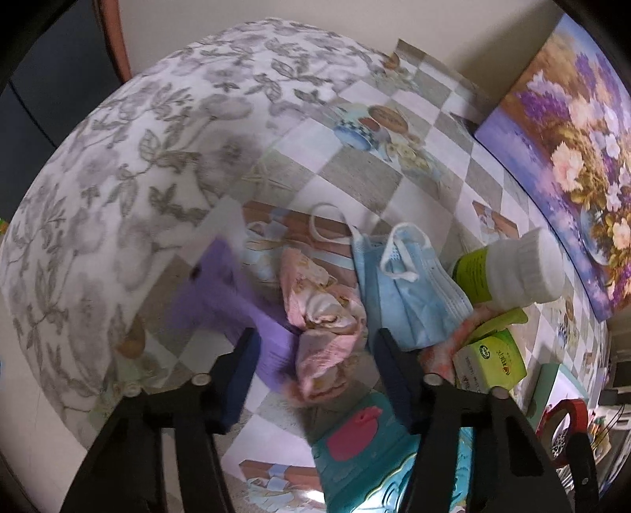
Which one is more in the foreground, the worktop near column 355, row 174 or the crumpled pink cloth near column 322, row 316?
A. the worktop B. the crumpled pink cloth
B.
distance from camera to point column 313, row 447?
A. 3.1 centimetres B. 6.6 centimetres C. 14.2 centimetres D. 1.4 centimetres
C.
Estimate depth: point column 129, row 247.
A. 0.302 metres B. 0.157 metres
B.
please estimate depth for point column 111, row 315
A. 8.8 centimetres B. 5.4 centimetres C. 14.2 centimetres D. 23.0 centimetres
C.
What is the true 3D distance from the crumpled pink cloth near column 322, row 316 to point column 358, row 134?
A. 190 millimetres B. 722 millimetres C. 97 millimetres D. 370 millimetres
A.
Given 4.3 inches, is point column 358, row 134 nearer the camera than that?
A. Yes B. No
B.
